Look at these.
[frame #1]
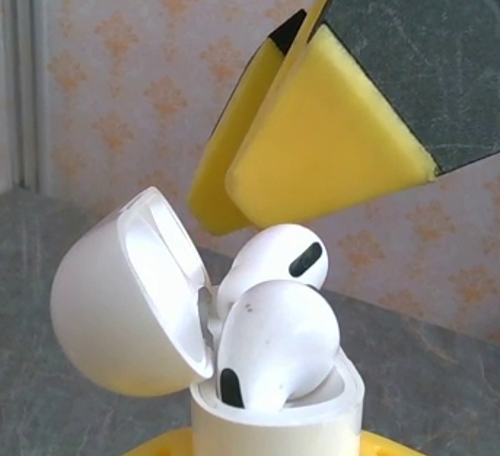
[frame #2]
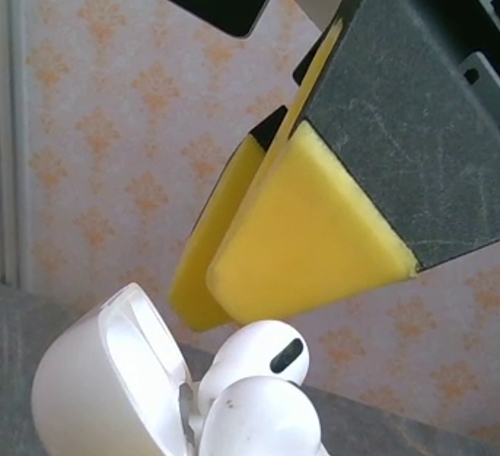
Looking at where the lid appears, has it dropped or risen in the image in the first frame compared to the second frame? risen
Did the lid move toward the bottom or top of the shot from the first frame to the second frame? bottom
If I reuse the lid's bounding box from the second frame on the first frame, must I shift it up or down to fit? up
